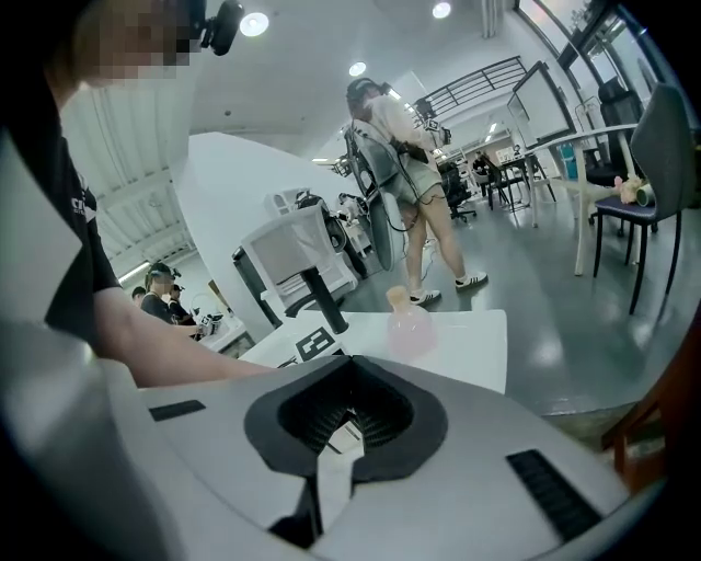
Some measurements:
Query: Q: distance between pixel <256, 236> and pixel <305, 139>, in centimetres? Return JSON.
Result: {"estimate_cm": 816.2}
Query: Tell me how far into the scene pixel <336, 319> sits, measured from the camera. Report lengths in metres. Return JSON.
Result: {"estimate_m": 0.407}
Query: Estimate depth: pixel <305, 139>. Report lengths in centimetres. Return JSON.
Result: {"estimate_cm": 608.1}
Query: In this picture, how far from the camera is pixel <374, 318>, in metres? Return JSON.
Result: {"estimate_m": 0.396}
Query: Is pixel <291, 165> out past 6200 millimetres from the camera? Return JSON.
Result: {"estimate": false}
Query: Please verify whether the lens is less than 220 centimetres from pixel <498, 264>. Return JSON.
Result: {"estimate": true}
